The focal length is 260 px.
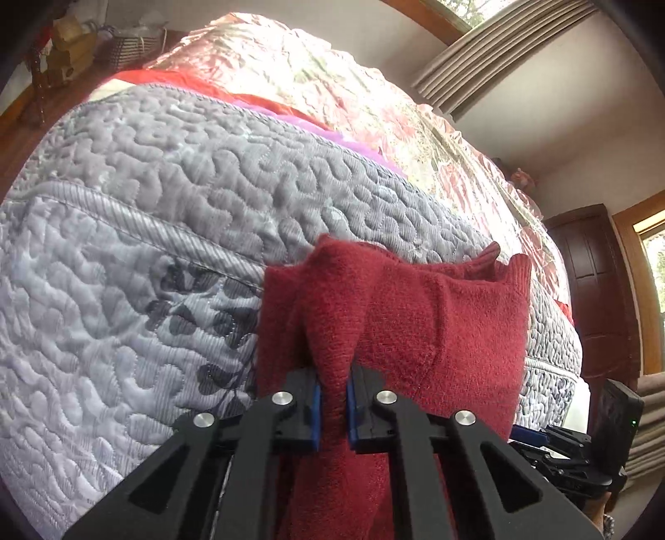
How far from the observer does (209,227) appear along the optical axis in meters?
0.148

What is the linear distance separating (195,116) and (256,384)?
22.2cm

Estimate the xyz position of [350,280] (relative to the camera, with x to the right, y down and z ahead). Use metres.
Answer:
(0.009, -0.001, 0.127)

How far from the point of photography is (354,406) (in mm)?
78

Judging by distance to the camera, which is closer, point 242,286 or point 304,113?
point 242,286

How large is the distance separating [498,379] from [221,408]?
0.192 meters

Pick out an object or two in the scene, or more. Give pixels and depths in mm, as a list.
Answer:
- red sweater (437, 332): 138 mm
- grey quilted bed (146, 249): 126 mm

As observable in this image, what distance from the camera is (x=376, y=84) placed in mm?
720

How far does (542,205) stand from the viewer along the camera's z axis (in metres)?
1.280

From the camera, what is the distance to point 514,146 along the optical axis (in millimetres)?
1247

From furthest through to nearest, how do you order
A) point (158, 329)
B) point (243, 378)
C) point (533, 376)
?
point (533, 376) > point (243, 378) > point (158, 329)

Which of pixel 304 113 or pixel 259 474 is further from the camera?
pixel 304 113

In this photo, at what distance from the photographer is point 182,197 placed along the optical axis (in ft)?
0.452

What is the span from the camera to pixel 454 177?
0.772m

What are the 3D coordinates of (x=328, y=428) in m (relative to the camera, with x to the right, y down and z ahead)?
(-0.002, 0.059, 0.092)

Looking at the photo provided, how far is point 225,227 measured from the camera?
0.154 metres

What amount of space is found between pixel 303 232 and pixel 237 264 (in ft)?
0.176
